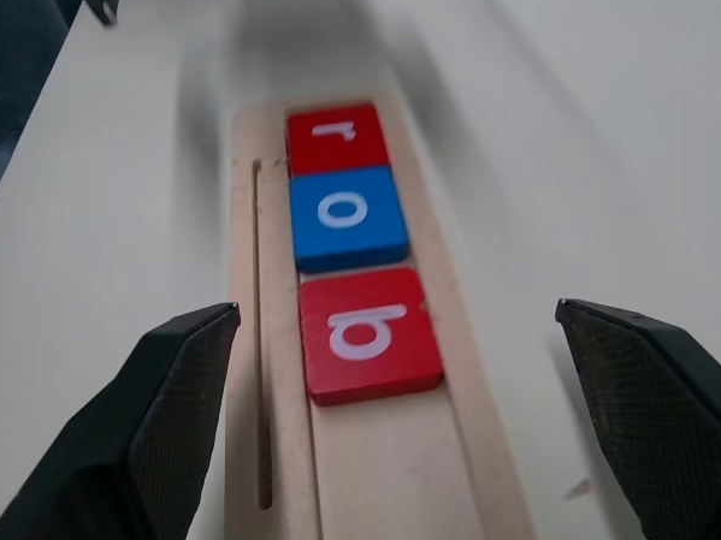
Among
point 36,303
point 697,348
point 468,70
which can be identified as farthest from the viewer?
point 468,70

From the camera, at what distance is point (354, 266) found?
13.4cm

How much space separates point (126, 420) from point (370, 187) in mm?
102

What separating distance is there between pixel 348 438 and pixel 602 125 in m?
0.150

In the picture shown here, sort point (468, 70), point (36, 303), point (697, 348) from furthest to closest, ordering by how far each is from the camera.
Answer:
point (468, 70), point (36, 303), point (697, 348)

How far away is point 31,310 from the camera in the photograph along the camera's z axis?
0.474 feet

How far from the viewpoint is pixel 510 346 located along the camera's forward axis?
12.6cm

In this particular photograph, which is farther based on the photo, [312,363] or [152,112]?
[152,112]

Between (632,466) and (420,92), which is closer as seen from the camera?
(632,466)

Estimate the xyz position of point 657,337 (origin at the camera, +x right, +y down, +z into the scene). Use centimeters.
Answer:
(4.6, 1.1, 7.5)

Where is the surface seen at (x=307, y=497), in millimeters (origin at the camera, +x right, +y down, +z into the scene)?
(-11, 49, 102)

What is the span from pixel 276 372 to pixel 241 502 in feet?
0.100

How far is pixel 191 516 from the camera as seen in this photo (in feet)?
0.248

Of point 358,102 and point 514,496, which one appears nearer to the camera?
point 514,496

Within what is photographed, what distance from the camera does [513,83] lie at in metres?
0.196

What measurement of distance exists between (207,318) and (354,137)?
96 millimetres

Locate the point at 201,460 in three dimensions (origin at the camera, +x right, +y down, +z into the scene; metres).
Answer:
(-0.027, 0.032, 0.080)

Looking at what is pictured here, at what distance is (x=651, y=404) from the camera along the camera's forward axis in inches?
2.88

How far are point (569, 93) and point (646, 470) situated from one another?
161mm

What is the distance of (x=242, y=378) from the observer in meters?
0.119

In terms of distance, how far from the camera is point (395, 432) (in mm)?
109

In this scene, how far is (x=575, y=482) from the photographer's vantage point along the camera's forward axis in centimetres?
10.5
